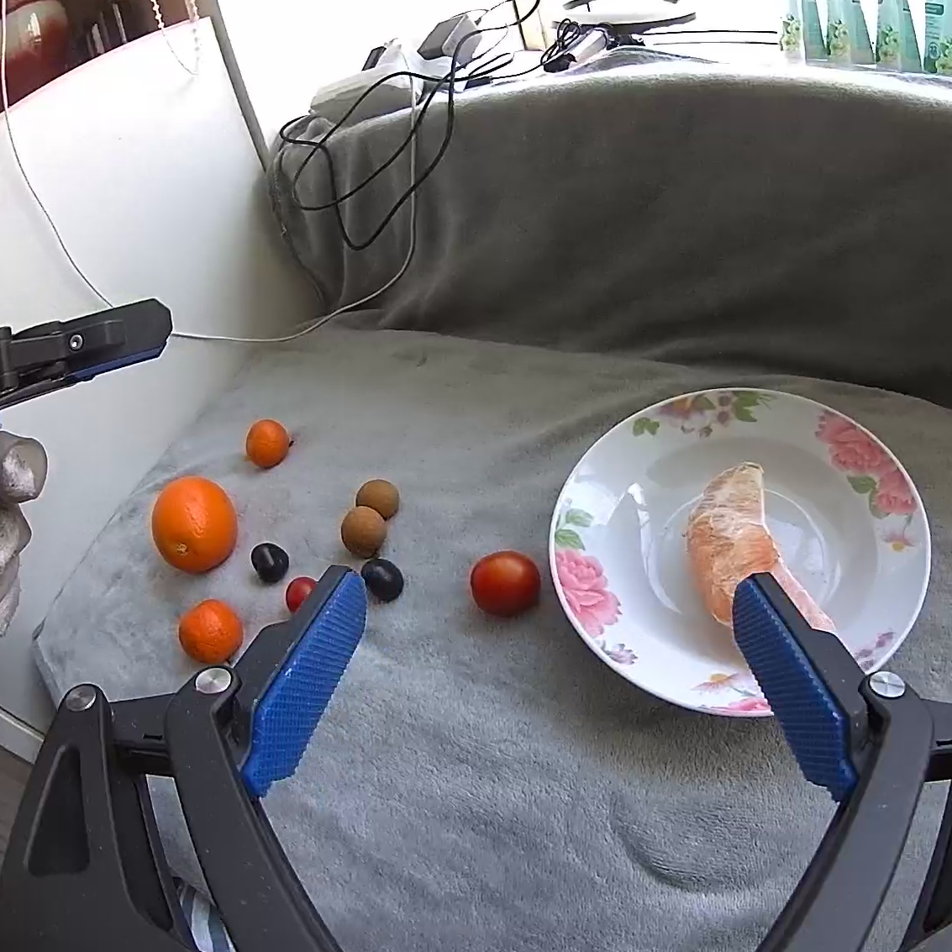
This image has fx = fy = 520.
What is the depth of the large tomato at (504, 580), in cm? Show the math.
Physical size ≈ 3.2 cm
Endpoints: (501, 550), (509, 617)
Size in the image = sqrt((509 - 501)^2 + (617 - 550)^2) = 67 px
Depth = focal length * physical size / size in the image = 520 * 3.2 / 67 = 24.8 cm
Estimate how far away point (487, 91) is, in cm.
31.5
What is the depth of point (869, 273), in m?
0.26
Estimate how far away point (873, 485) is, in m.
0.22
